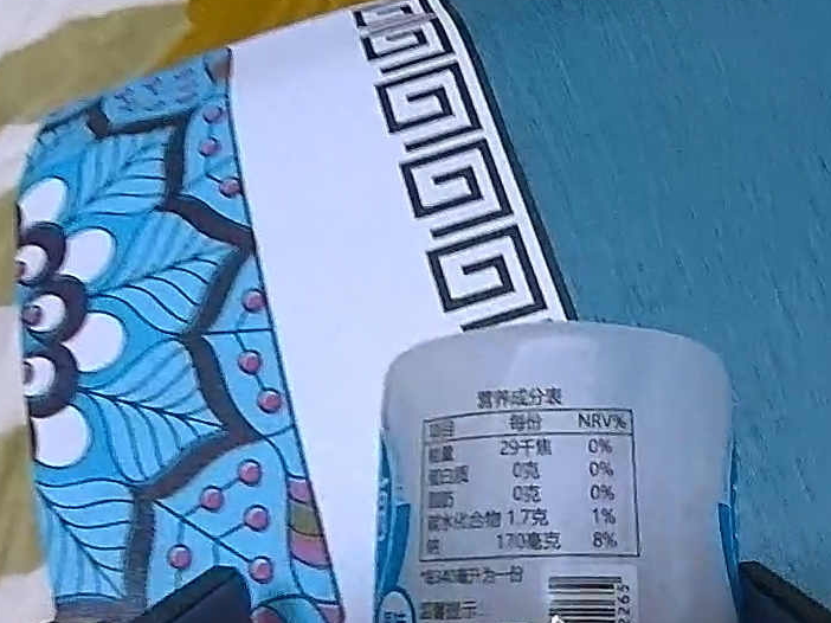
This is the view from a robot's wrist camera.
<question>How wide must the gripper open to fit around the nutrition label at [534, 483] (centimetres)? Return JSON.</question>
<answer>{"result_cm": 2.1}</answer>
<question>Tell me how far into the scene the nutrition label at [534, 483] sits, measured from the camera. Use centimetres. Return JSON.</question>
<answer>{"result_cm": 11.9}</answer>
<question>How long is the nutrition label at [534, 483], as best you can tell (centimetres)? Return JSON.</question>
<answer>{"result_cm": 2.9}</answer>
